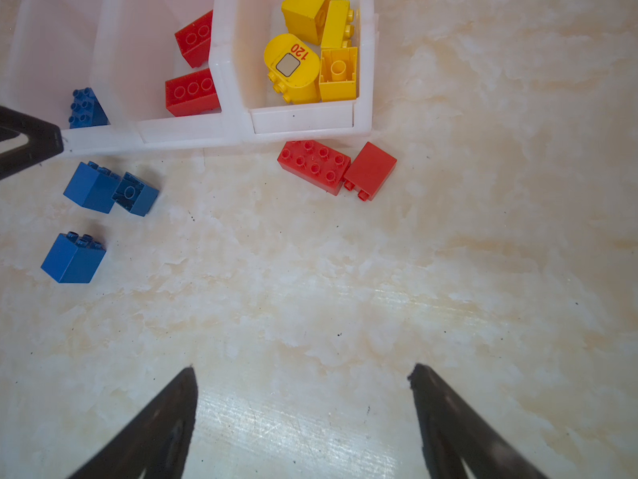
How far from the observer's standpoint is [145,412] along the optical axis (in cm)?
7.2

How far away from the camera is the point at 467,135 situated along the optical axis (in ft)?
0.827

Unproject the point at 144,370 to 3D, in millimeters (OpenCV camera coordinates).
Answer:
(-176, 122, 260)

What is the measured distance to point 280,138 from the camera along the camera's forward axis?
0.801ft

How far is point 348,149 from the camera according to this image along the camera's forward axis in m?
0.265

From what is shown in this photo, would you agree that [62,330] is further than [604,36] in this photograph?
Yes

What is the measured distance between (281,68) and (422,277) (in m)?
0.220

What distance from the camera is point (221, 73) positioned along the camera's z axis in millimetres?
212

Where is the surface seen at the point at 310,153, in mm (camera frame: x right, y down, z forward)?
(-8, -76, 251)

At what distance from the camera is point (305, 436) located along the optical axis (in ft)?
0.761

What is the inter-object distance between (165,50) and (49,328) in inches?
12.70

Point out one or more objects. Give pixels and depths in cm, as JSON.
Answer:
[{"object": "oblong red brick", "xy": [313, 165], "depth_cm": 24.6}, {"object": "lone blue brick", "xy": [73, 259], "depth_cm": 25.8}, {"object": "red block", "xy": [369, 170], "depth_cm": 24.4}]

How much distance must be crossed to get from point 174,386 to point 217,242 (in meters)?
0.201

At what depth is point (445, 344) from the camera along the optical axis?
22.9cm

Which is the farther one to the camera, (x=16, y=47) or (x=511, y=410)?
(x=16, y=47)

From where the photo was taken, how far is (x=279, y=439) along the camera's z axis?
23.4cm

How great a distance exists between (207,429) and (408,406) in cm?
17.9
